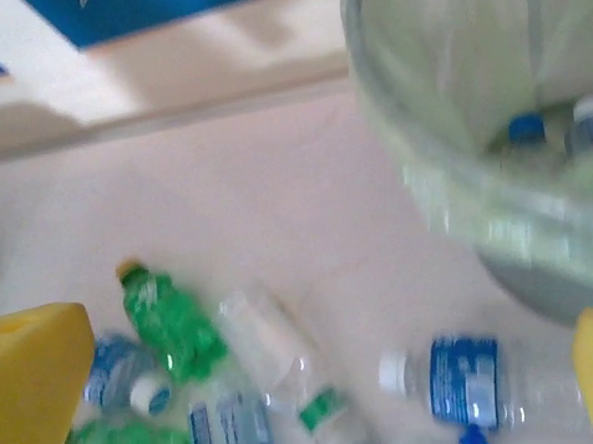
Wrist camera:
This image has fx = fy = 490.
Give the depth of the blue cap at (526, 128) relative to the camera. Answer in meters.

0.444 m

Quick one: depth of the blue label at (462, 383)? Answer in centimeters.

33.7 cm

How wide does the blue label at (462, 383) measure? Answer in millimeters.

45 mm

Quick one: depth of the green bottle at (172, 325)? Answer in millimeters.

450 mm

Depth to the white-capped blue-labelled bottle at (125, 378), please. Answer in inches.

17.7 in

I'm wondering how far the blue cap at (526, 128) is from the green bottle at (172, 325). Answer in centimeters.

37.1 cm

